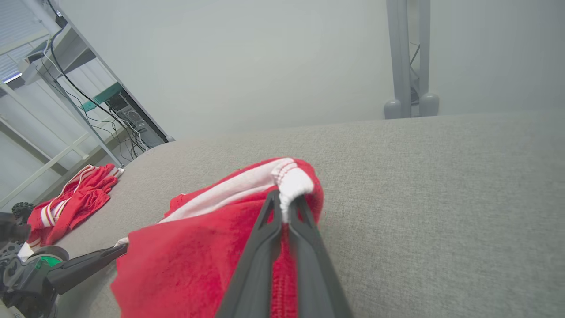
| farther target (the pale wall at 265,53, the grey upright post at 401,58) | The pale wall |
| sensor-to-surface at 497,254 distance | 13.1cm |
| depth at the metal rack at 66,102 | 131.8cm |
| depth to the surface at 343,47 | 48.3cm |
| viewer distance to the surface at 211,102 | 76.7cm |
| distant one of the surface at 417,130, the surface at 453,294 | The surface at 417,130 |
